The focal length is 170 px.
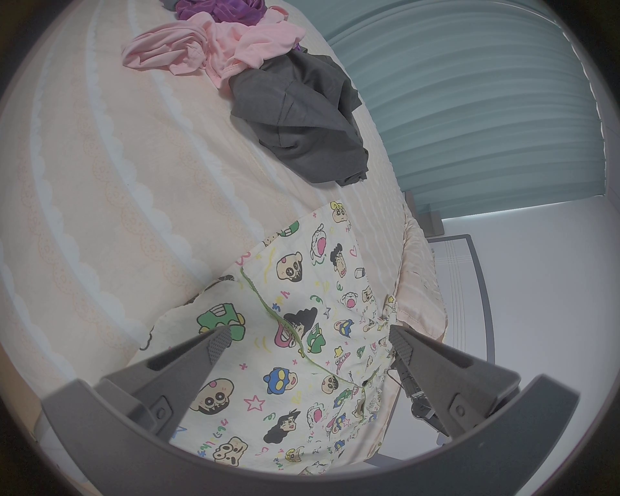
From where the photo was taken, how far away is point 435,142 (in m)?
0.946

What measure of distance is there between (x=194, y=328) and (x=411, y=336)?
0.161 meters

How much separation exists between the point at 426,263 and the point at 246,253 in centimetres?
97.5

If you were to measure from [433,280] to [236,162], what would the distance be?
1.030 metres

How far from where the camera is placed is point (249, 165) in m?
0.187

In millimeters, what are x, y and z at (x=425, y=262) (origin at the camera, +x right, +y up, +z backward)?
(638, -76, -805)

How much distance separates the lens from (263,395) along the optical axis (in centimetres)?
15.4

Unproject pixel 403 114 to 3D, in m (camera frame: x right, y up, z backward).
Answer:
(0.692, 0.981, -0.914)

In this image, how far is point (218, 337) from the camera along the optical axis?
0.249 feet

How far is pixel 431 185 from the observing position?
1.212 meters

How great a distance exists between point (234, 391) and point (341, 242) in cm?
27.8

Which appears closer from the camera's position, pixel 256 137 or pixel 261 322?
pixel 261 322

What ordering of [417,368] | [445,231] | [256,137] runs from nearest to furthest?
[417,368] < [256,137] < [445,231]

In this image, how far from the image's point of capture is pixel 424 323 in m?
0.602

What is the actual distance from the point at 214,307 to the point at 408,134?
151.9cm

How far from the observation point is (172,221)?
12.2cm

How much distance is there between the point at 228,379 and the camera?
13.2cm

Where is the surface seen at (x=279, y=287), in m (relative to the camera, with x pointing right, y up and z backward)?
(-0.036, -0.047, -0.196)

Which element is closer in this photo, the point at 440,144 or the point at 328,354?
the point at 328,354

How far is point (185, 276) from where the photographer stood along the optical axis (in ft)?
0.415

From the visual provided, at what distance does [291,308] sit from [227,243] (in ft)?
0.349

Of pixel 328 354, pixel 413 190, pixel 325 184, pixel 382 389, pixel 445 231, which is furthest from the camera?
pixel 413 190

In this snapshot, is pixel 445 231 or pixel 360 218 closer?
pixel 360 218
